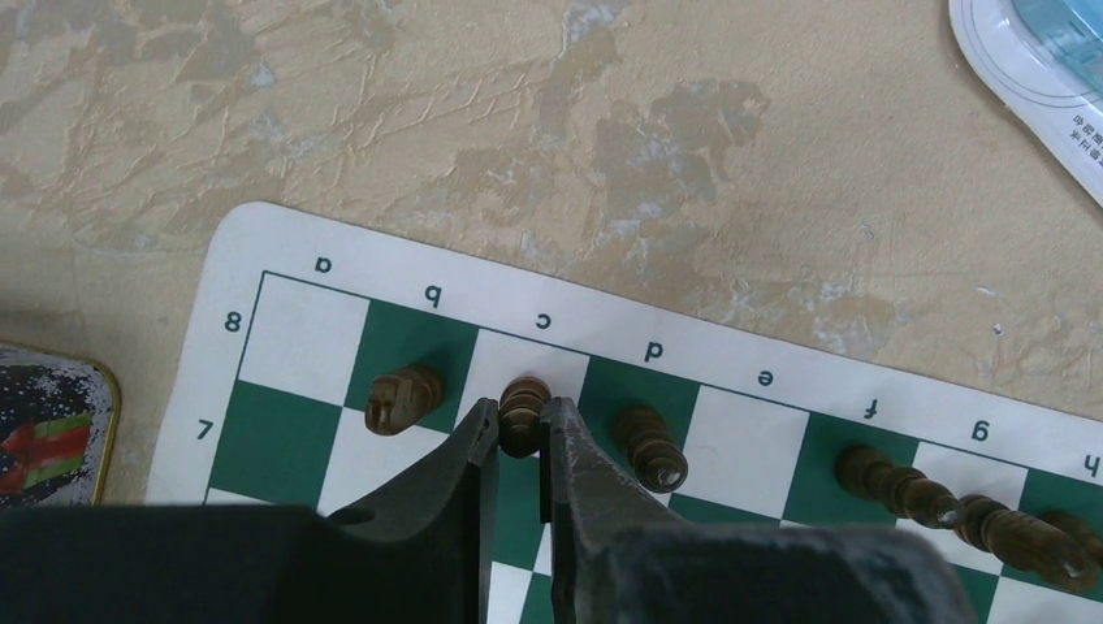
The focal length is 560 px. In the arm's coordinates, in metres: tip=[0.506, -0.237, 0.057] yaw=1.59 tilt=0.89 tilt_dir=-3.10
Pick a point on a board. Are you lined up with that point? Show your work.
Board: at (334, 302)
Going straight down, the gripper lands at: (530, 411)
Gap right in the picture: about -0.066 m
Gap up in the picture: about 0.031 m
Picture right, in the arm's axes = (cos(yaw), sin(yaw)) = (cos(1.59), sin(1.59)) = (-0.019, 1.000)
Picture up, in the arm's axes = (-sin(yaw), cos(yaw)) = (-1.000, -0.019)
Move = gap right * picture right + gap up * picture up = -0.066 * (-0.019, 1.000) + 0.031 * (-1.000, -0.019) = (-0.030, -0.067) m
Target = tip + move = (0.506, -0.237) + (-0.030, -0.067) = (0.476, -0.304) m
Length of the move = sqrt((-0.030)^2 + (-0.067)^2) = 0.073 m
Lined up (within 0.02 m)? 0.073 >= 0.02, so no
